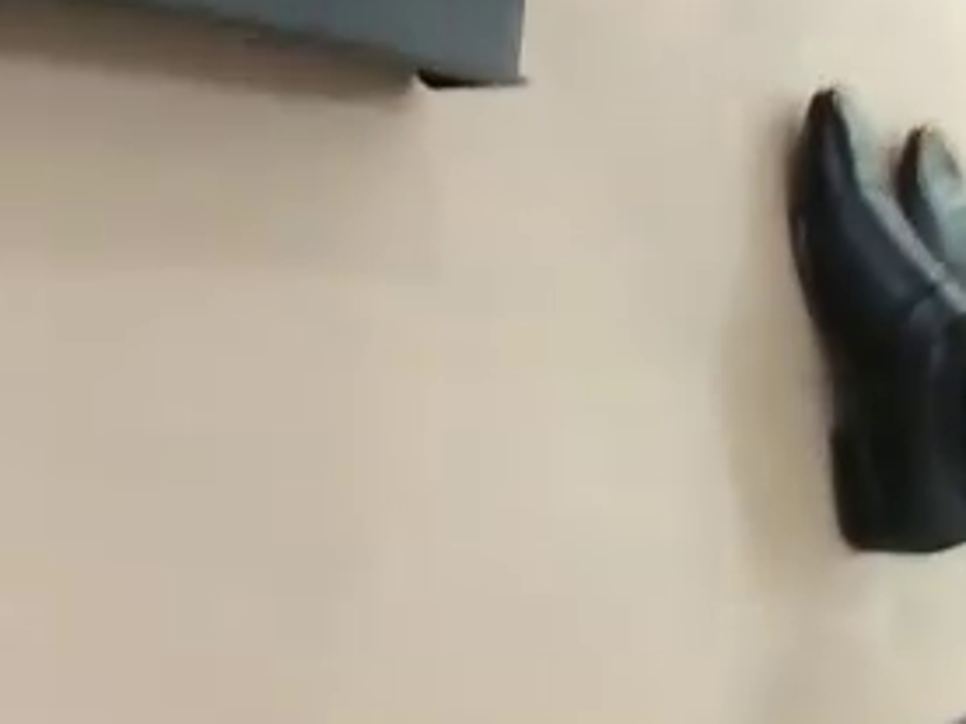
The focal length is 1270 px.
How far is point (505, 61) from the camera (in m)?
0.450
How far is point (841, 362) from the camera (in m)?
0.710
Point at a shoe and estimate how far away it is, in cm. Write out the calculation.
Location: (897, 323)
Opposite edges: (870, 180), (933, 552)
Size in pixels = sqrt((933 - 870)^2 + (552 - 180)^2) = 377 px
Real size ≈ 21.3 cm
Depth = focal length * real size / size in pixels = 1270 * 21.3 / 377 = 71.8 cm
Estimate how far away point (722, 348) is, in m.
0.643
